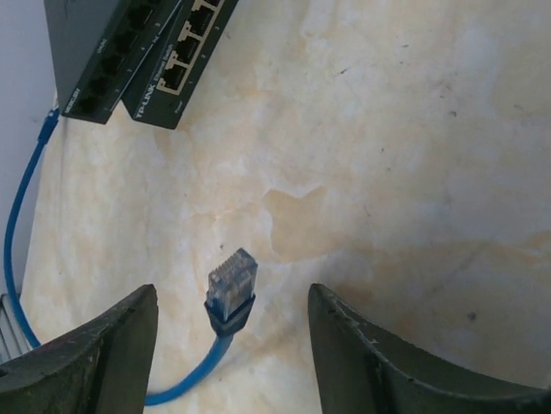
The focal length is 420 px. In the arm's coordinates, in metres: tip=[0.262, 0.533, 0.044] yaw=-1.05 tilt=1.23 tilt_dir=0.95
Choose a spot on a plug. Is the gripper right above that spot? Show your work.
Plug: at (230, 293)
Where the gripper would land: (281, 294)
Offset right in the image ≈ 0.032 m (measured parallel to the ground, though from here the point appears left of the landing spot)
Offset up in the image ≈ -0.001 m
Image right, in the arm's axes = (cos(yaw), sin(yaw)) = (cos(-1.05), sin(-1.05)) = (0.498, -0.867)
Image up, in the arm's axes = (-sin(yaw), cos(yaw)) = (0.867, 0.498)
Move = offset right · image right + offset up · image up = 0.032 · (0.498, -0.867) + (-0.001) · (0.867, 0.498) = (0.015, -0.028) m
New position = tip + move = (0.262, 0.533) + (0.015, -0.028) = (0.277, 0.505) m
Distance to move = √(0.015² + (-0.028)²) = 0.032 m
Lined up (within 0.02 m)? 0.032 ≥ 0.02, so no
